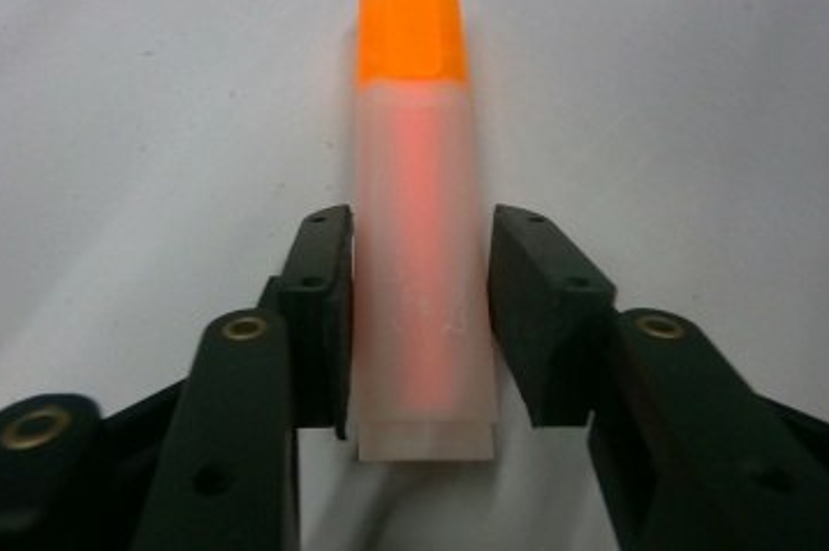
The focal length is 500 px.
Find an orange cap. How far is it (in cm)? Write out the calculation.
Pixel: (413, 47)
Edges: (360, 40), (461, 40)
Apparent span = 461 - 360 = 101 px
Physical span: about 2.2 cm
Depth = focal length * physical span / apparent span = 500 * 2.2 / 101 = 10.9 cm
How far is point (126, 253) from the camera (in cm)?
11.2
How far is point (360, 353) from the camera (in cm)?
8.6
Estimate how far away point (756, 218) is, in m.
0.115
